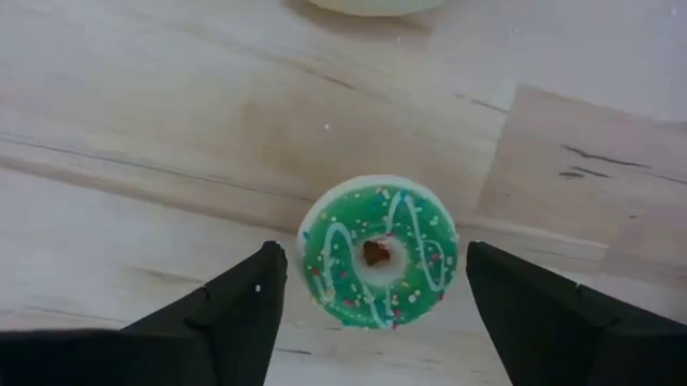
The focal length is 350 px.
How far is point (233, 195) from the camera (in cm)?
11.4
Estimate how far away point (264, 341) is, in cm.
8.6
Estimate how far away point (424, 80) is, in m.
0.106
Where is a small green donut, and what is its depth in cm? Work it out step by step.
Pixel: (378, 237)
Edge pixels: (298, 251), (456, 251)
Apparent span = 456 - 298 = 158 px
Real span: about 4.7 cm
Depth = focal length * real span / apparent span = 350 * 4.7 / 158 = 10.4 cm
